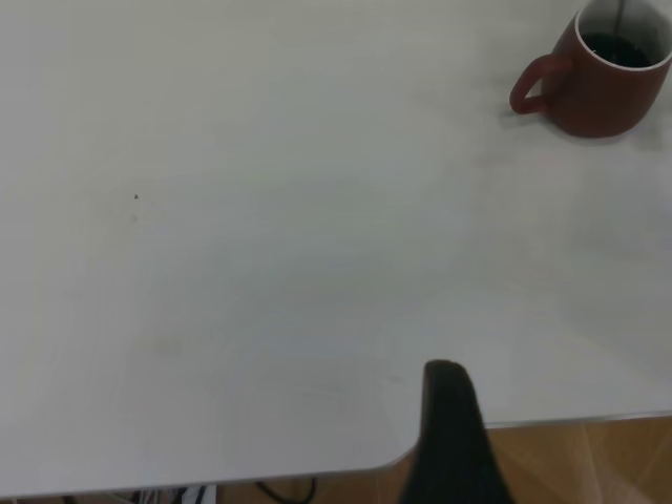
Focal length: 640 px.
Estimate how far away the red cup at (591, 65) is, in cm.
54.6
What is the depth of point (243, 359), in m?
0.483
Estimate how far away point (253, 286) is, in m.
0.510
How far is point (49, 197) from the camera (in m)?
0.545
